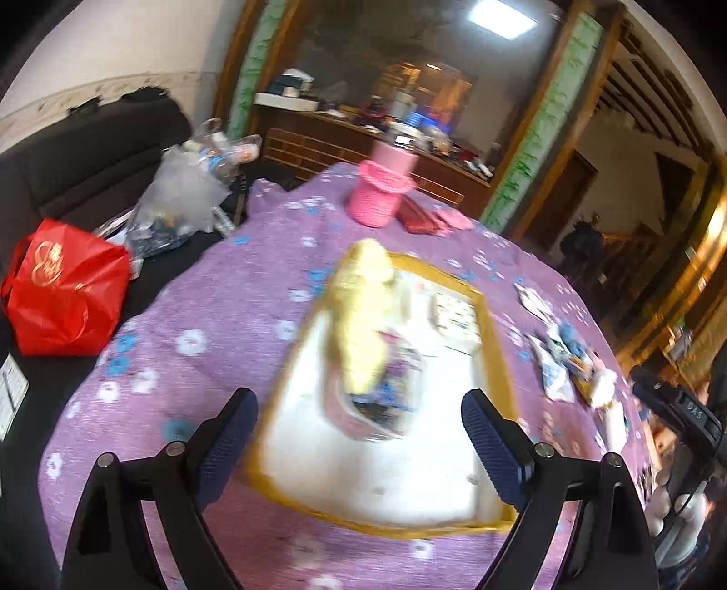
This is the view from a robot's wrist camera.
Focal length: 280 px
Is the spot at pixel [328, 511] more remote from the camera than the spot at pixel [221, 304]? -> no
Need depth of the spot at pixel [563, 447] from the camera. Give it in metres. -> 0.251
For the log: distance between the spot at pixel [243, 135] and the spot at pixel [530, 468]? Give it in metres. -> 1.582
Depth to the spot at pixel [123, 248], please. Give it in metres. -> 0.497
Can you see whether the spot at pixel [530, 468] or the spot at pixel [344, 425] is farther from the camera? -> spot at pixel [344, 425]
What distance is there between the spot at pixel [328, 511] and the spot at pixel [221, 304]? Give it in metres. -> 0.194
